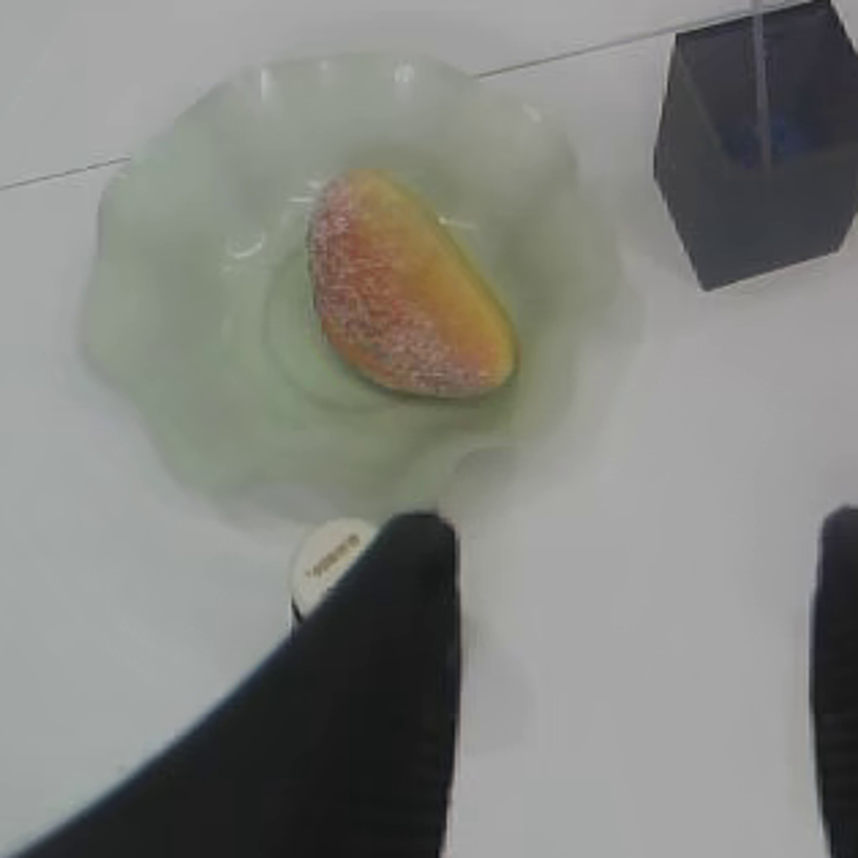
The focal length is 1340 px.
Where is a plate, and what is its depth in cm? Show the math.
Pixel: (202, 325)
Endpoints: (151, 430), (553, 126)
Size in the image = sqrt((553 - 151)^2 + (430 - 126)^2) = 504 px
True size: about 21.5 cm
Distance = focal length * true size / size in the image = 1340 * 21.5 / 504 = 57.2 cm
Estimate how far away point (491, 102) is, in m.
0.613
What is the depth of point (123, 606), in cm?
54.6
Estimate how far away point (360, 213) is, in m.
0.560
